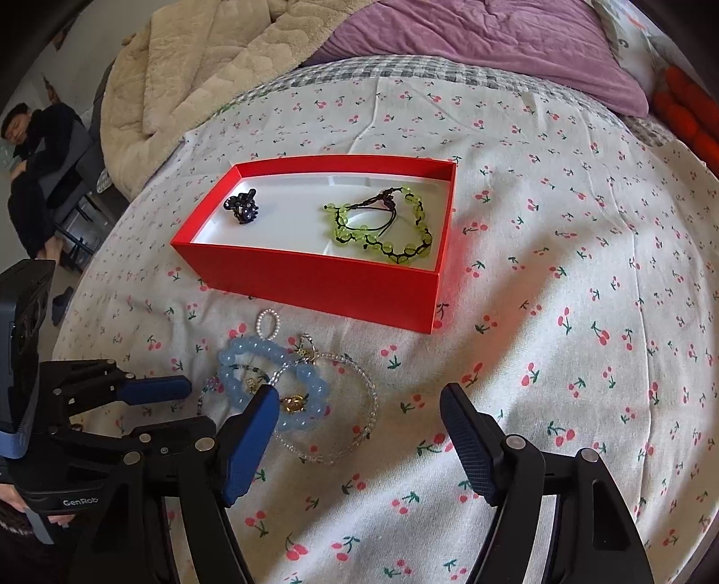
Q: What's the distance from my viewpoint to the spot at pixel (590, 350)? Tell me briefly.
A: Estimated at 12.9 cm.
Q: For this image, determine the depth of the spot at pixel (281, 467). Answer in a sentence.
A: The camera is 13.6 cm from the spot at pixel (281, 467).
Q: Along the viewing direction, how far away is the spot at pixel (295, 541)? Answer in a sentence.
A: Its depth is about 9.9 cm.
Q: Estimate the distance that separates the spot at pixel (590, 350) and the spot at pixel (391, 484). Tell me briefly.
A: Straight line: 14.4 cm.
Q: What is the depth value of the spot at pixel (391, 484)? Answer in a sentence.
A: I'd say 11.2 cm.
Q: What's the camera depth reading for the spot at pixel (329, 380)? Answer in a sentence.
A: It's 15.7 cm away.
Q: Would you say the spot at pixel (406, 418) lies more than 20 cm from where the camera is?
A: nope
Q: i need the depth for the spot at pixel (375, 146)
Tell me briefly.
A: Close to 24.5 cm.
